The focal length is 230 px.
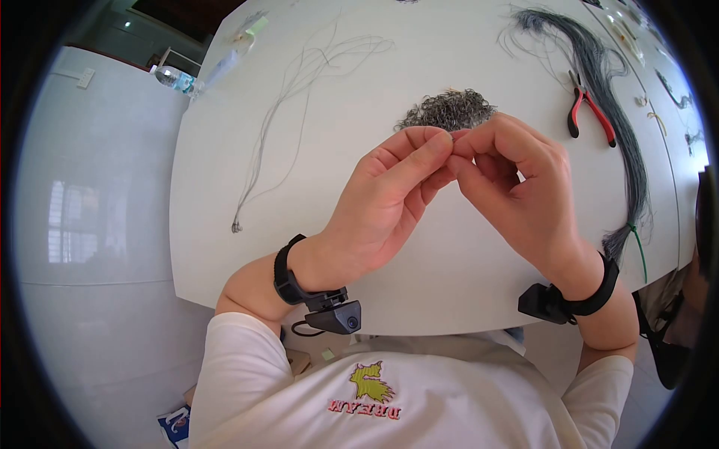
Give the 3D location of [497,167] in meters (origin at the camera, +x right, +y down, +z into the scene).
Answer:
(0.094, -0.040, 0.139)

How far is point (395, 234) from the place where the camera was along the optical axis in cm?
18.9

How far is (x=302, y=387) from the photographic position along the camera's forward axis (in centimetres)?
17.1

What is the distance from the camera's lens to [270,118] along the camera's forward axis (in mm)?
345

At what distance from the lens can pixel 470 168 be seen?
0.441ft

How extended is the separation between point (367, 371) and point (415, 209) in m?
0.173

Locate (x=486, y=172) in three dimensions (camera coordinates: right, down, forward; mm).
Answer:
(82, -35, 137)

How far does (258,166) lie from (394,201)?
29.3 centimetres

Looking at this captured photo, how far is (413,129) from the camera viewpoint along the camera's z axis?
0.165m

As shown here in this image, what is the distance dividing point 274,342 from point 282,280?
9.3 cm

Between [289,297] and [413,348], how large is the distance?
0.667ft

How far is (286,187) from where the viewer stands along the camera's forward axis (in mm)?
327

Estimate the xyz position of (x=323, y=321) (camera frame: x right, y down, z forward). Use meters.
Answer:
(-0.043, 0.101, 0.220)

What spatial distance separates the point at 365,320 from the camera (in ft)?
0.875

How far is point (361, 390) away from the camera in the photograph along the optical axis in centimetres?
18.0

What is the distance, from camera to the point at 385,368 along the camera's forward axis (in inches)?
8.33
